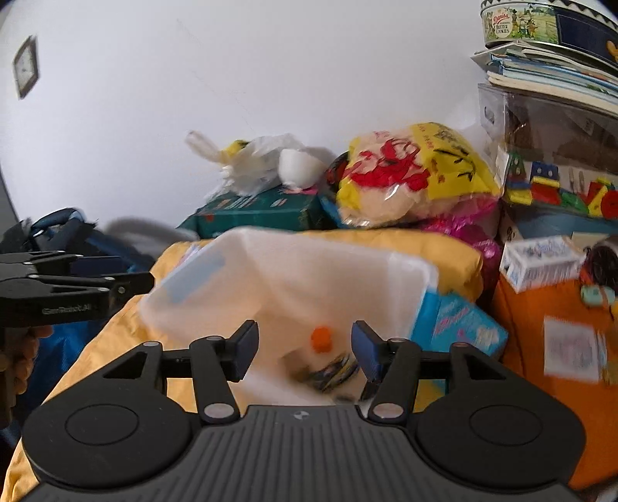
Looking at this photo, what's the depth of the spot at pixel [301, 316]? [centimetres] ~39.6 centimetres.
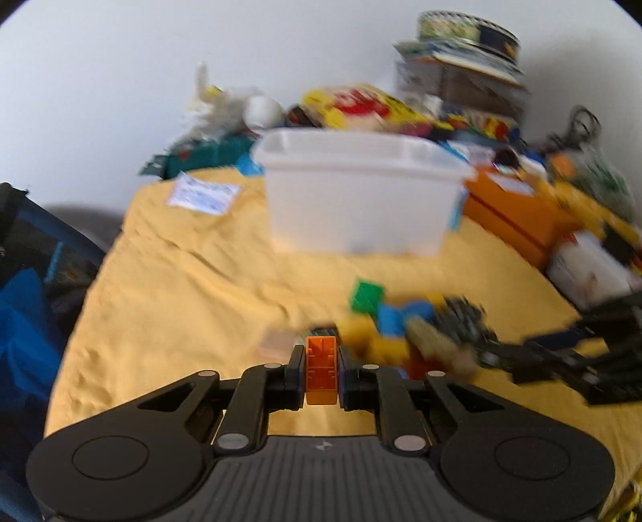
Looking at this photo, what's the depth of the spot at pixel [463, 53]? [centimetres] ~43.1 centimetres.
